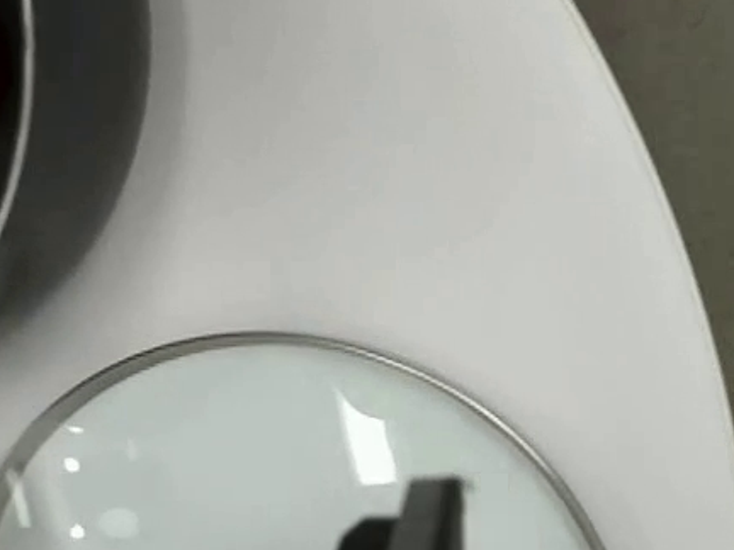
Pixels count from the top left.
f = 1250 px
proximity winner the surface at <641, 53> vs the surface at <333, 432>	surface at <333, 432>
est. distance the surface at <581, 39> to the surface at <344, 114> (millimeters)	81
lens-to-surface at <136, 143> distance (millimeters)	431
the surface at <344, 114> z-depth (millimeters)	415
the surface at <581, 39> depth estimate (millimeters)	393
